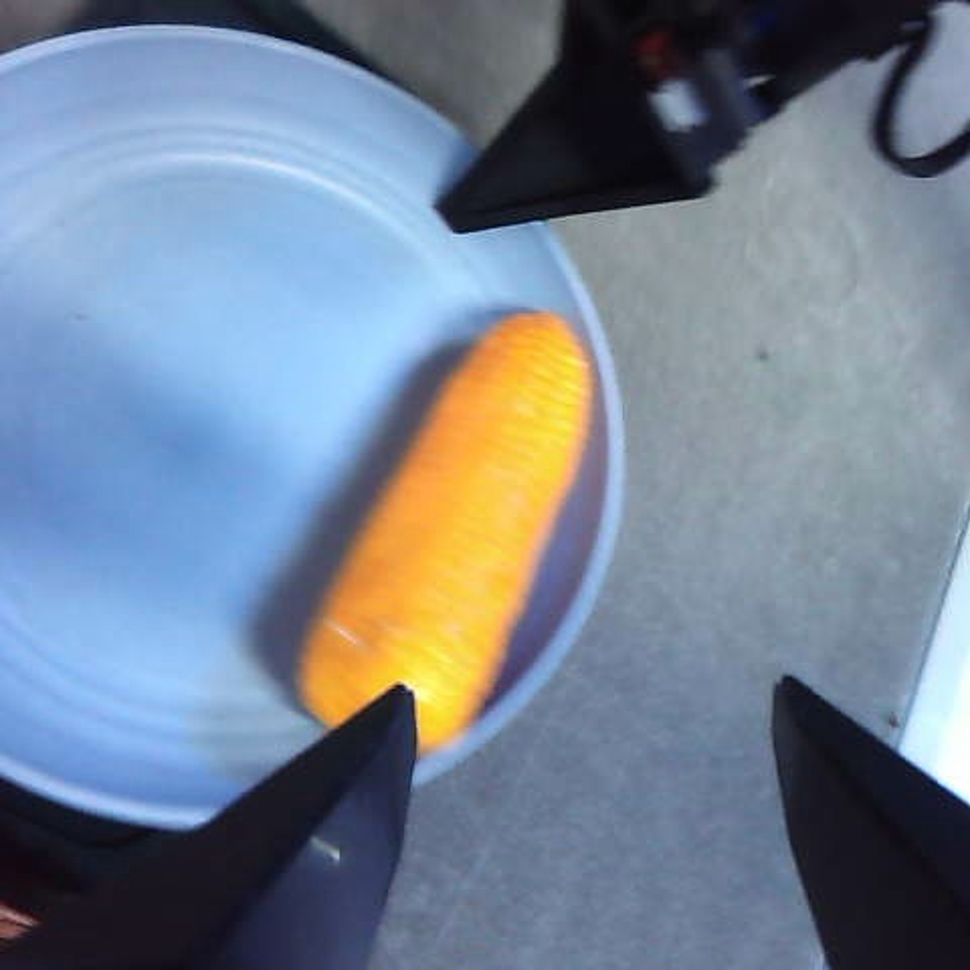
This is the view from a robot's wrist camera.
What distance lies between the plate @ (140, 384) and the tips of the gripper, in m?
It measures 0.198 m.

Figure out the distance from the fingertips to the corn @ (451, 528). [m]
It measures 0.143 m.

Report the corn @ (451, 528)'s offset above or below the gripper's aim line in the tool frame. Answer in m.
Shift 0.031 m down.

